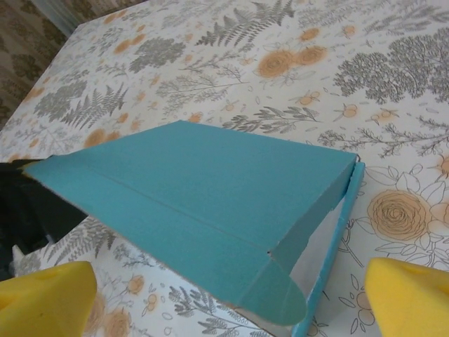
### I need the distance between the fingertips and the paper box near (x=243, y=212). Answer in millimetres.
Around 47 mm, I'd say.

